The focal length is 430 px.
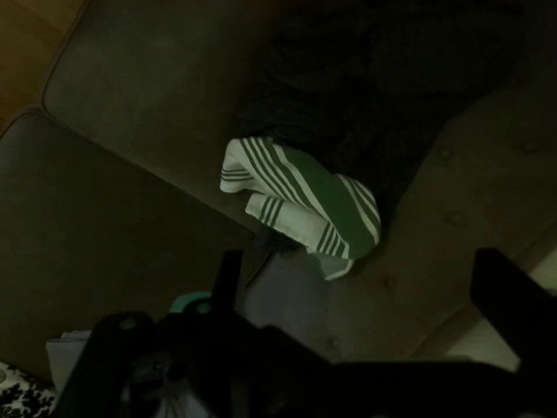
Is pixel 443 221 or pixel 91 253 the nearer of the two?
pixel 443 221

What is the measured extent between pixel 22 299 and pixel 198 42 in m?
0.619

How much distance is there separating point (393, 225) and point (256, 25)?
425 mm

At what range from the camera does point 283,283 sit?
0.946 m

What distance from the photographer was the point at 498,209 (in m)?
0.671

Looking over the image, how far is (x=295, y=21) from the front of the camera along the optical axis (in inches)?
27.23

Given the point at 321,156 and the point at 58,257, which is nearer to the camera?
the point at 321,156

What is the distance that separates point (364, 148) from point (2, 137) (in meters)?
0.657

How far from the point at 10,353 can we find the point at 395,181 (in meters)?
0.865

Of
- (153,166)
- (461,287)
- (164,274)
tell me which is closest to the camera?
(461,287)

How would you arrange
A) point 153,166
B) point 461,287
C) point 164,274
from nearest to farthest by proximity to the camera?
point 461,287
point 153,166
point 164,274

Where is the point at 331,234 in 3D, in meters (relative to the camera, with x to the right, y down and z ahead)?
(0.090, 0.044, 0.728)

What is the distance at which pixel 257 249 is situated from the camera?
3.143 ft

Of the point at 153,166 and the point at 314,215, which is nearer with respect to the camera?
the point at 314,215

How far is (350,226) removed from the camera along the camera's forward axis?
714mm

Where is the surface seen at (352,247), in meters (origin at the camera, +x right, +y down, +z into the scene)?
(0.125, 0.064, 0.717)

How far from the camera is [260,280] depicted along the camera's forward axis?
99.8 centimetres

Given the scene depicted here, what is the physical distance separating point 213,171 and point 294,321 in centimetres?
35.5

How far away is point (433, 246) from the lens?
2.373 feet

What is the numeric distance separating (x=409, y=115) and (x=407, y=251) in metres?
0.240

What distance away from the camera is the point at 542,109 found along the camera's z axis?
2.223ft

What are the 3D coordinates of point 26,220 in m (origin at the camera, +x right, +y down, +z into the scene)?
(-0.479, 0.023, 0.815)

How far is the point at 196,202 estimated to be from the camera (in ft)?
2.847
